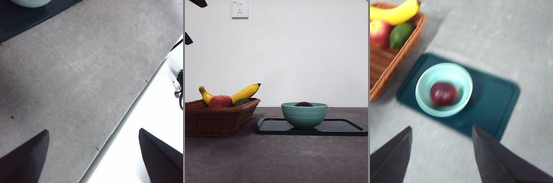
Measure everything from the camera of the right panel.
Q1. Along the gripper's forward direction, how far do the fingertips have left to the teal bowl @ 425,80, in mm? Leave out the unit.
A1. 287

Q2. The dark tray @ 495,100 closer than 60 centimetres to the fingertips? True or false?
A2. true

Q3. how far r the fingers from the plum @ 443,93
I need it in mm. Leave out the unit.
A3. 254

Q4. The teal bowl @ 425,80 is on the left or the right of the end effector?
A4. left

